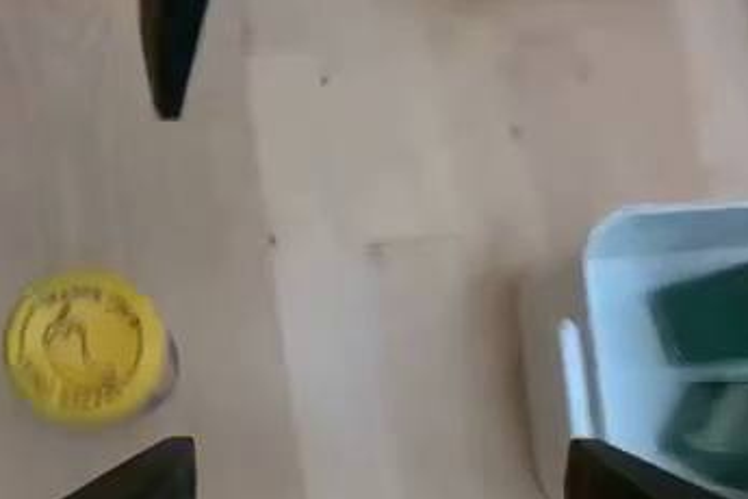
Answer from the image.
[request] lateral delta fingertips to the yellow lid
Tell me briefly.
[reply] From here, 8 centimeters to the left.
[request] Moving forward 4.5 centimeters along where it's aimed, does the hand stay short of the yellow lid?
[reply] Yes.
